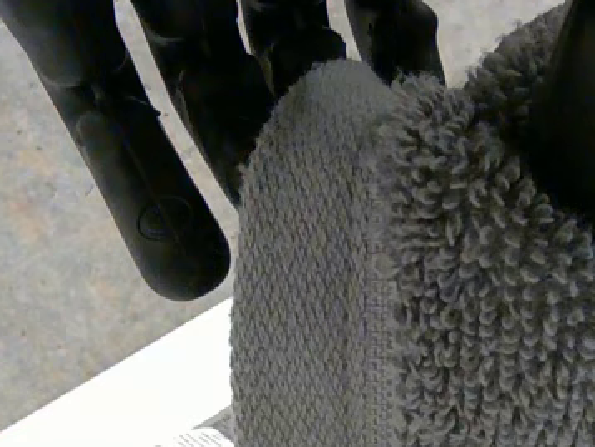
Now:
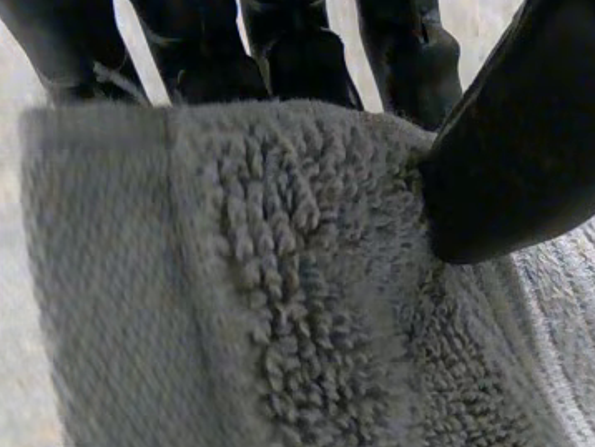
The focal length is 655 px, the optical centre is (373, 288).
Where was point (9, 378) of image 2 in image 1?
[11, 330]
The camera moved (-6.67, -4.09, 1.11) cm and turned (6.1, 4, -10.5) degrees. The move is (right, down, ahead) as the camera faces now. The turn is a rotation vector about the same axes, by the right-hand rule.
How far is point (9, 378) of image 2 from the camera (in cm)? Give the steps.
Match in image 1: (11, 330)
Lens distortion: small
With the camera's turn undone = (11, 330) rotated by (-6.1, -4, 10.5) degrees = (-62, 329)
Shift in x = -62 - 9 = -71 px
Pixels from centre = -62 - 373 = -435 px
Depth = (focal length * move right - pixels from centre * move ahead) / shift = (655 * (-6.67) - (-435) * 1.11) / (-71) = (-4368.85 - (-482.85)) / (-71) = -3886 / (-71) = 54.7 cm
